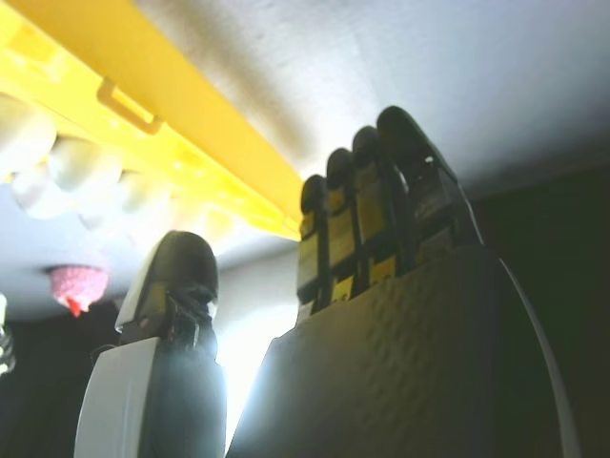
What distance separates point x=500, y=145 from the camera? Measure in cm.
About 31.8 centimetres from the camera.
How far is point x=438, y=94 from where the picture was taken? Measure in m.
Close to 0.242 metres.
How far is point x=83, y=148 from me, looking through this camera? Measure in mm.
About 193 millimetres from the camera.
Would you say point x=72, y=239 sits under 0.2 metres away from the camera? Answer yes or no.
no
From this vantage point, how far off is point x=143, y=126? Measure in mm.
Estimated at 126 millimetres.
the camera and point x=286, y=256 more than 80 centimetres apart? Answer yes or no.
no
